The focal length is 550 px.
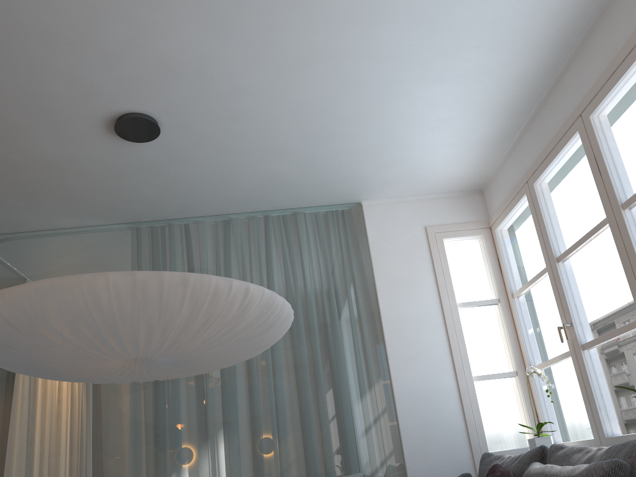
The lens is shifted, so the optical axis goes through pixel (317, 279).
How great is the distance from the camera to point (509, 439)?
2901cm

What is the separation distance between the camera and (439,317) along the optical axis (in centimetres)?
391

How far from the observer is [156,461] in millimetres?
3499

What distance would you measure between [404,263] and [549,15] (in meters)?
1.88

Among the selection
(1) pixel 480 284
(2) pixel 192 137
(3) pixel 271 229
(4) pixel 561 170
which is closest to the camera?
(2) pixel 192 137

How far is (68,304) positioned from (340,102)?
1.83m

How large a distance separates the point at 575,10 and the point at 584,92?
414 millimetres

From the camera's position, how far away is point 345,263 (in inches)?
158

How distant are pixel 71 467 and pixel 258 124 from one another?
242 cm

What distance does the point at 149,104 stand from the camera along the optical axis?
9.35 ft

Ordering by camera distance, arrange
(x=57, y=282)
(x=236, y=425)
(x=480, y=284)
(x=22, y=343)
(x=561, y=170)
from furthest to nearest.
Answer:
(x=561, y=170), (x=480, y=284), (x=236, y=425), (x=22, y=343), (x=57, y=282)

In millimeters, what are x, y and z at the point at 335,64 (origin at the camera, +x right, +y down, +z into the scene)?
(85, -1075, 2738)

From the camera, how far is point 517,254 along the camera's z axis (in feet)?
118

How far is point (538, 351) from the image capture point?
1378 inches

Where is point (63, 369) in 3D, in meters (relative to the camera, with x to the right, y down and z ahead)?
(-1.11, 0.39, 2.40)

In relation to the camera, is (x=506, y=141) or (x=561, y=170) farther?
(x=561, y=170)

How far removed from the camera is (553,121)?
10.3ft

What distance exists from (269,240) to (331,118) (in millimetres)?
1179

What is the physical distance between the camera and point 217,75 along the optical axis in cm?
271

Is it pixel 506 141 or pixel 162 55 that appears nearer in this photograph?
pixel 162 55

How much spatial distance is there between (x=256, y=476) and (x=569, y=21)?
3.09 meters

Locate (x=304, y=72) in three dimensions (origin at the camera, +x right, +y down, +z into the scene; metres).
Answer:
(-0.07, -1.05, 2.77)

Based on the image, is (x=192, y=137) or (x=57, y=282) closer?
(x=57, y=282)
